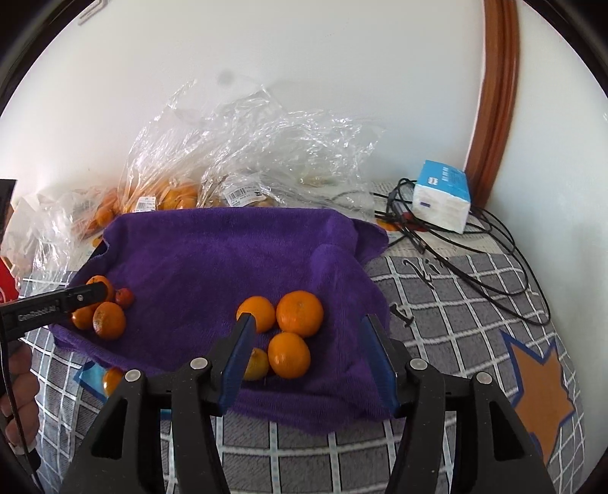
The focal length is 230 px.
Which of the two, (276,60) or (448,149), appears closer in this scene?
(276,60)

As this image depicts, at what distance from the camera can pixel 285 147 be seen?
310 millimetres

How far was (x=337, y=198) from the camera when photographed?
335mm

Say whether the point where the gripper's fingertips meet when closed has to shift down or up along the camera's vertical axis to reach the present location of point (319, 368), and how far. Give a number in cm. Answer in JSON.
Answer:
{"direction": "down", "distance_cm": 4.4}

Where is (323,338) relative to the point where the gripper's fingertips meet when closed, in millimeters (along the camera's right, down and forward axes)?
(11, 26, 49)

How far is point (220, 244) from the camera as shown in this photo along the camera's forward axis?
27.3 centimetres

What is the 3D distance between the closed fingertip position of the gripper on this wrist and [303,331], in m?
0.050

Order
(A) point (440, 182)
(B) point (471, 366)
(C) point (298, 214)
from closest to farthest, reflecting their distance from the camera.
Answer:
1. (B) point (471, 366)
2. (C) point (298, 214)
3. (A) point (440, 182)

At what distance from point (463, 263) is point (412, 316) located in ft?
0.428

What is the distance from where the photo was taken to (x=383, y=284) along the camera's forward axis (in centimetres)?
23.0

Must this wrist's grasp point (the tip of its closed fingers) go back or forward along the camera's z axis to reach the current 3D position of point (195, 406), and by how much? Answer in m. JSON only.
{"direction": "back", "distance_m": 0.077}

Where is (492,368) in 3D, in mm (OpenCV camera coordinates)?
(176, 104, 155)

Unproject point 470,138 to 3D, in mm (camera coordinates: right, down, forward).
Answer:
(343, -256, 362)

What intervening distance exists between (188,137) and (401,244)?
36.1 cm

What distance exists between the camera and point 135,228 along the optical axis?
273 millimetres

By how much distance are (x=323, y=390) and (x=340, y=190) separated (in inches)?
11.12

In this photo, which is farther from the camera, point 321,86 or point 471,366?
point 321,86

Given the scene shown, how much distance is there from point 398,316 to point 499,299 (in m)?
0.152

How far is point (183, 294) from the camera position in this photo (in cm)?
22.0

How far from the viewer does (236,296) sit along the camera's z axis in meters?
0.219

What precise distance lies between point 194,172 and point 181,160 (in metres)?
0.034

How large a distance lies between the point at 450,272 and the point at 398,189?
0.176m

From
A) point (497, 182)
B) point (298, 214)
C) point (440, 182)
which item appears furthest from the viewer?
point (497, 182)

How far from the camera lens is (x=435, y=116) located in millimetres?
339

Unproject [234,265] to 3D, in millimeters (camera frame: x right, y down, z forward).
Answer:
(-81, 7, 249)

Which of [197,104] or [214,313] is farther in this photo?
[197,104]

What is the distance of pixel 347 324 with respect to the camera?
168mm
